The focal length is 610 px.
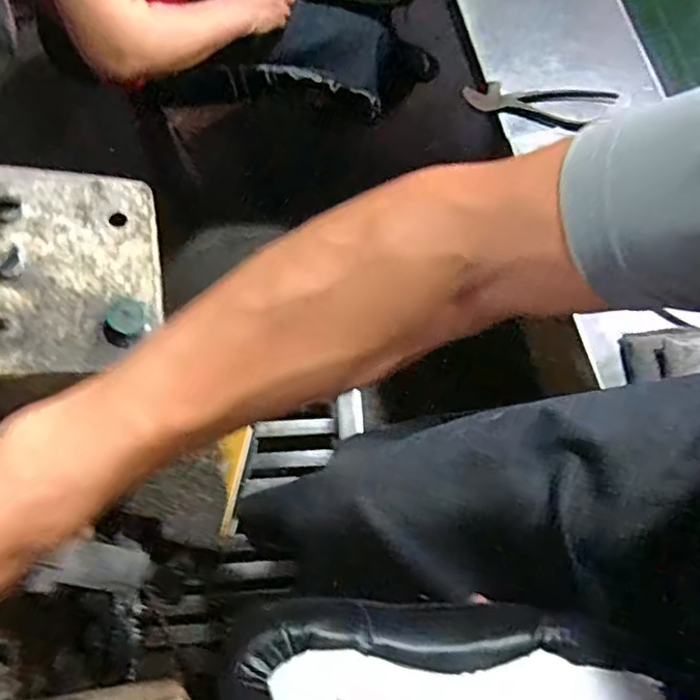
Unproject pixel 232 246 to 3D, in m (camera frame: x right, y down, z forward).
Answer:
(-0.283, -0.249, 1.451)

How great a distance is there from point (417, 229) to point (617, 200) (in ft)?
0.261

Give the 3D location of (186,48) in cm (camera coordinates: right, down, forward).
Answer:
(-22.9, -42.0, 83.5)

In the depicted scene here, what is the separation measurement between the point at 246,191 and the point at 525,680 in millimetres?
1166

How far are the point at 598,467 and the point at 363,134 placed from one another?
85.2cm

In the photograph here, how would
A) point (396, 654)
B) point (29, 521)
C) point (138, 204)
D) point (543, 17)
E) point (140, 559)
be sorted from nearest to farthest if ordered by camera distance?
point (29, 521), point (396, 654), point (140, 559), point (138, 204), point (543, 17)

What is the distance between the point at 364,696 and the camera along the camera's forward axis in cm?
34.8

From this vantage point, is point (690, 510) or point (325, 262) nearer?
point (325, 262)

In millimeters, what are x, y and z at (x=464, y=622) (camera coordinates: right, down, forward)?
(68, 165, 378)

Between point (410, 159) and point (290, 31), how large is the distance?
33.9cm

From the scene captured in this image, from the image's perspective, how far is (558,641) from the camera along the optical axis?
36.5 cm

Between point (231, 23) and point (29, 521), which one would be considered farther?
point (231, 23)

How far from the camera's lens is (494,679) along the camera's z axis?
14.02 inches

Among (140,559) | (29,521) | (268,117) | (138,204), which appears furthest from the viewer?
(268,117)

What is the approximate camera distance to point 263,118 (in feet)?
3.876

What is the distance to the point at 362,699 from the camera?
1.140 feet

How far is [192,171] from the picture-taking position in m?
1.294

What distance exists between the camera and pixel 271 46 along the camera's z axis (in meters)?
1.046

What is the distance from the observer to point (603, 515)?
0.545 m

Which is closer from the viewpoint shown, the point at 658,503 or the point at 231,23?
the point at 658,503

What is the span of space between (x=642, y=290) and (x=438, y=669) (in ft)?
0.788

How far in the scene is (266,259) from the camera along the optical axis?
282mm

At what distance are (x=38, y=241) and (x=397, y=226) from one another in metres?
0.503
